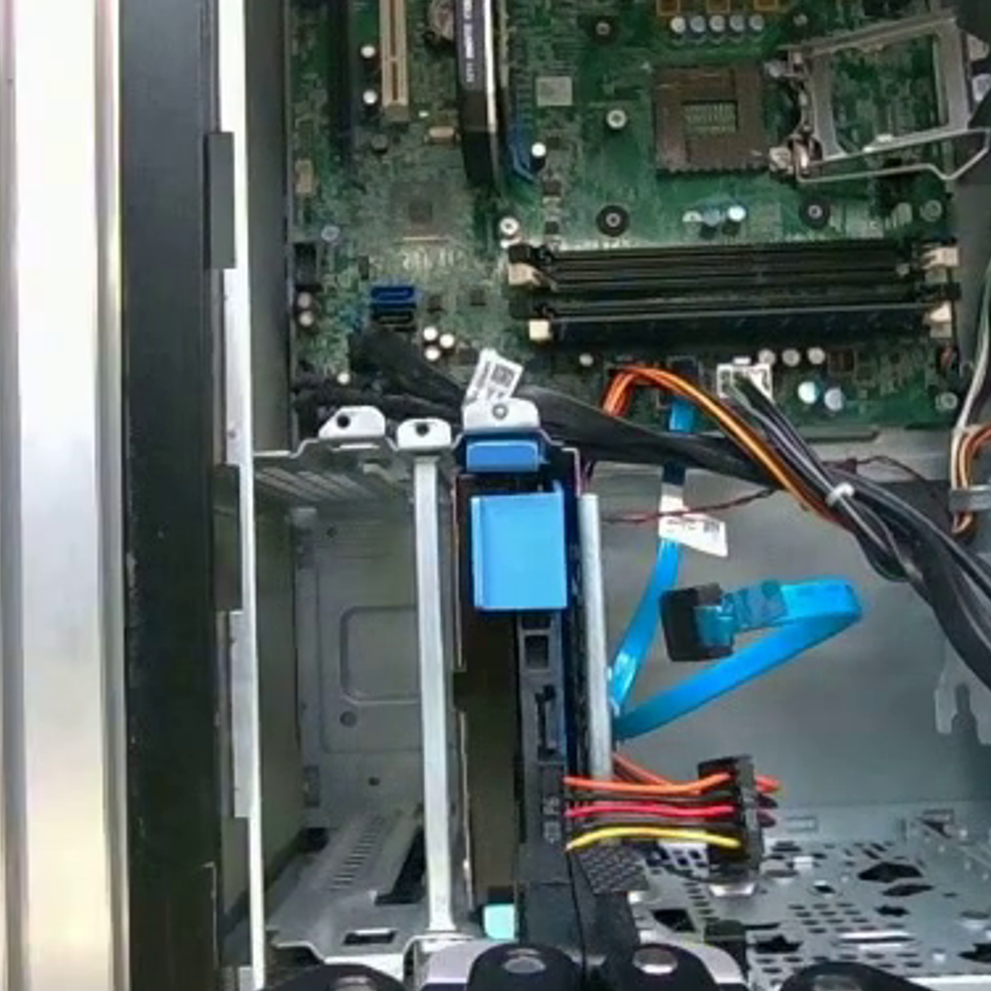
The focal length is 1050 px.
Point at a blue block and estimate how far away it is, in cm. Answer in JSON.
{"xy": [517, 531], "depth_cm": 23.9}
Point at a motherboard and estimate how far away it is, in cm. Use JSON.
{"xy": [623, 112], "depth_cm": 39.1}
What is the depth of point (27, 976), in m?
0.387
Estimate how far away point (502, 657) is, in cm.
24.1
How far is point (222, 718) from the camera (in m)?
0.223
